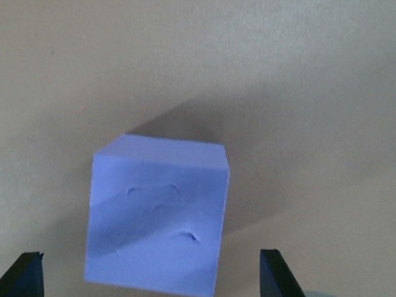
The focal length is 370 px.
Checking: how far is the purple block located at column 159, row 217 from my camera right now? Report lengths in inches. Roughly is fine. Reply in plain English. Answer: From the viewpoint of this photo, the purple block located at column 159, row 217 is 7 in away.
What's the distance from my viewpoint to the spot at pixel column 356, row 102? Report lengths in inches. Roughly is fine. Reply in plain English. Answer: Seen from the camera, the spot at pixel column 356, row 102 lies at a depth of 8 in.
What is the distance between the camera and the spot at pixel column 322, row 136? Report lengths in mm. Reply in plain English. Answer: The spot at pixel column 322, row 136 sits 213 mm from the camera.
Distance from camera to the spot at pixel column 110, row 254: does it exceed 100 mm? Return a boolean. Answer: True
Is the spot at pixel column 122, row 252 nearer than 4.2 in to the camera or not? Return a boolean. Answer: False
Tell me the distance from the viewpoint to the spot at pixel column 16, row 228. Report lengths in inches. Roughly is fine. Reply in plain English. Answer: The distance from the camera to the spot at pixel column 16, row 228 is 9 in.
